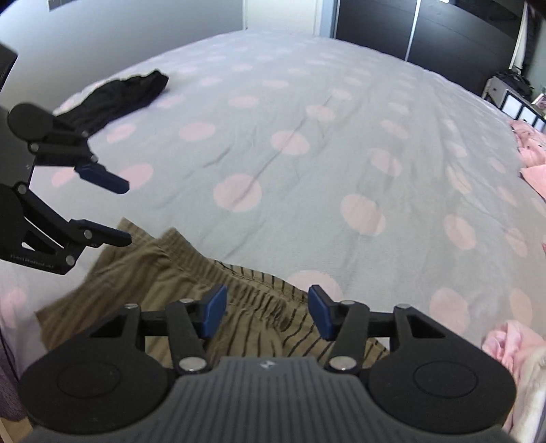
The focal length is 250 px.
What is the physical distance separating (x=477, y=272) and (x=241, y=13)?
285.1 centimetres

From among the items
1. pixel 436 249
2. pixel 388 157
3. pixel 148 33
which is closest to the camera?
pixel 436 249

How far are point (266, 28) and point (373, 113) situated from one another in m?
2.270

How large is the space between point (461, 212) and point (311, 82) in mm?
513

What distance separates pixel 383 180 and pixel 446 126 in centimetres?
40.6

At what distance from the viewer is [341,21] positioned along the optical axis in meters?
1.636

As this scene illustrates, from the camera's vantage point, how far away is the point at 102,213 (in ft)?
1.062

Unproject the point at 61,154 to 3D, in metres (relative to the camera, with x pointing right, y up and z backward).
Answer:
(-0.174, 0.062, -0.153)

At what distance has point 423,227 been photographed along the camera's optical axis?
32.8 centimetres

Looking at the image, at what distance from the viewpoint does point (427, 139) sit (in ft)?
1.581

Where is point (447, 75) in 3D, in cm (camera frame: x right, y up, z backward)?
(147.0, 127.5, -143.0)

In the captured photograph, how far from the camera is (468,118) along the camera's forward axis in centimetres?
62.5

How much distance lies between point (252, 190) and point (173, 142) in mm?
197

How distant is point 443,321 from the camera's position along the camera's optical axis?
0.787ft

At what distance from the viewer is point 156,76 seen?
1.663ft

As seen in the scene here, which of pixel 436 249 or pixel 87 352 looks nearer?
pixel 87 352

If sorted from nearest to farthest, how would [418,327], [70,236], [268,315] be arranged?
[418,327]
[70,236]
[268,315]

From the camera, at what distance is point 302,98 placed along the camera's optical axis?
1.800ft

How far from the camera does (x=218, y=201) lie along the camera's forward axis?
34.1 cm

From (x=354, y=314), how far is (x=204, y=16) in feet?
8.241

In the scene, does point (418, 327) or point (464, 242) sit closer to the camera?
point (418, 327)

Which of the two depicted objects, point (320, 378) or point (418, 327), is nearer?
point (320, 378)

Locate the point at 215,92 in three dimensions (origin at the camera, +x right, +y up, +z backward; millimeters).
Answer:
(-134, 340, -561)
